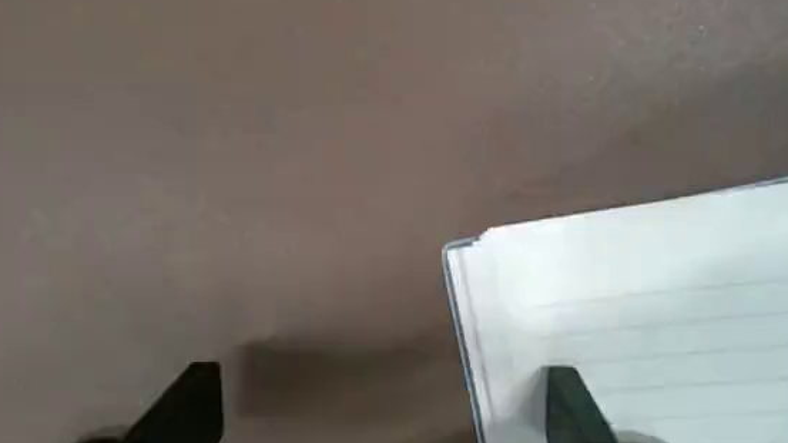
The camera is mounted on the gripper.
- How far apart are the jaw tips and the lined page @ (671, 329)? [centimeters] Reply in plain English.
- The straight-line distance between the gripper tips and the lined page @ (671, 329) is 7.7 centimeters.
